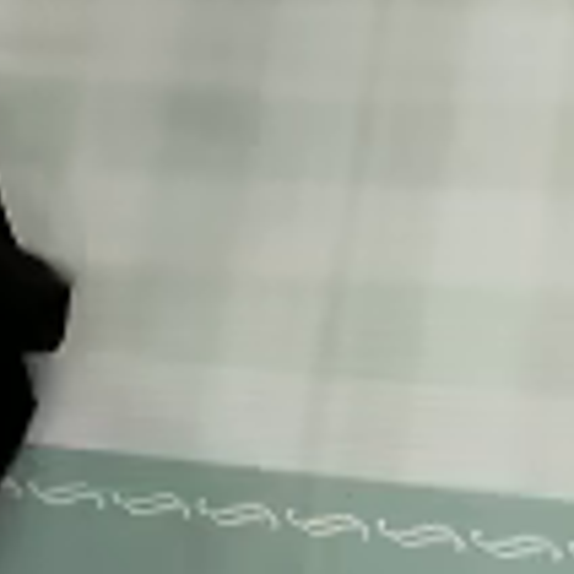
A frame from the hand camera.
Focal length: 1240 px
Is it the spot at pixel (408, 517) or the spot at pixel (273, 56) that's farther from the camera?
spot at pixel (273, 56)

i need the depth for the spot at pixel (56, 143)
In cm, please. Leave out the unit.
54.4

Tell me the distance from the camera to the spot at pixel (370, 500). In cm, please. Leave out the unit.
46.5

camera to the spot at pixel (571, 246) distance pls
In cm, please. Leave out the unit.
48.7

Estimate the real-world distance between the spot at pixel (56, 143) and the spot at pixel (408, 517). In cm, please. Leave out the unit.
22.2

